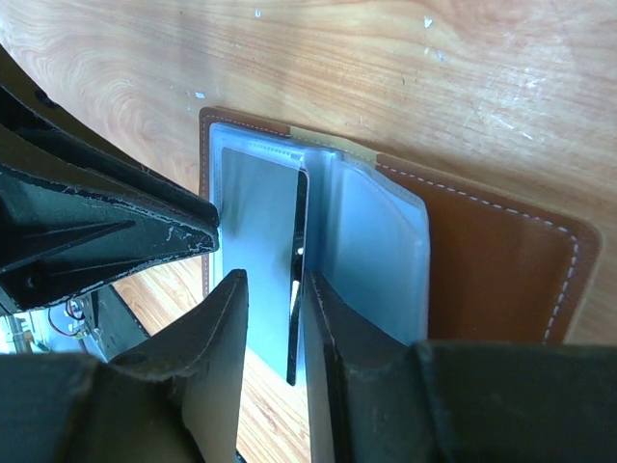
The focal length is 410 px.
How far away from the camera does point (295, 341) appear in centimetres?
16.2

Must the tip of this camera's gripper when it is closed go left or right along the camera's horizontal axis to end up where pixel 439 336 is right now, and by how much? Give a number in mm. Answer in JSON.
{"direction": "right", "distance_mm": 58}

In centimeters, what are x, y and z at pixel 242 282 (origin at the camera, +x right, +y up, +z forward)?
(-2.0, -1.5, 12.5)

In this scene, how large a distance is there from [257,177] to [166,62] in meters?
0.096

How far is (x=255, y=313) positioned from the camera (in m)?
0.178

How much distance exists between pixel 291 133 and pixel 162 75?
10.0cm

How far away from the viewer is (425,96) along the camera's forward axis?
11.3 centimetres

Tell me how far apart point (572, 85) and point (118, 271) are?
157 millimetres

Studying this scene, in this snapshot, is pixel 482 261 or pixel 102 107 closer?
pixel 482 261

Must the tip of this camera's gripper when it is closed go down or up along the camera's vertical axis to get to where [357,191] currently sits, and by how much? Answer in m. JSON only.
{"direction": "up", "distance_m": 0.029}

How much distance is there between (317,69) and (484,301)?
0.286 ft

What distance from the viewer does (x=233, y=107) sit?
17.3cm

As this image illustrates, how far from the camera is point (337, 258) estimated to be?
0.140 metres

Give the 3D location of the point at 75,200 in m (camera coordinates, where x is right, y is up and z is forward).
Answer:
(-0.082, 0.011, 0.139)

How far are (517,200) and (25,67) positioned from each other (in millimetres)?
485

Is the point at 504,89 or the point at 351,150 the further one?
the point at 351,150

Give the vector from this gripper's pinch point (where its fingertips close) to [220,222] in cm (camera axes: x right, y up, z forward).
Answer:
(-2.0, 2.1, 3.2)

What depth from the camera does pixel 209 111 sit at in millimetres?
185

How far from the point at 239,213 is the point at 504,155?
0.330ft

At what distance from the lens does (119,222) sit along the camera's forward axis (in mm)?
150

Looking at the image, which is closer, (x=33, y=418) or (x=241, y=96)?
(x=33, y=418)

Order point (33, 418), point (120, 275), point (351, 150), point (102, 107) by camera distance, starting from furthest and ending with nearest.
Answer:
point (102, 107) > point (120, 275) > point (351, 150) > point (33, 418)

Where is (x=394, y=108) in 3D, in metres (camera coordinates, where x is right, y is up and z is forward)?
(0.024, 0.035, 0.120)

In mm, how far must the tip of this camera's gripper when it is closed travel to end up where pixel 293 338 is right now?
31

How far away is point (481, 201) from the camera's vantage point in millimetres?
110

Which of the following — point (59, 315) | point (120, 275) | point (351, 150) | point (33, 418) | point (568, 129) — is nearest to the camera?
point (33, 418)

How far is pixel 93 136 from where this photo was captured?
15.0 centimetres
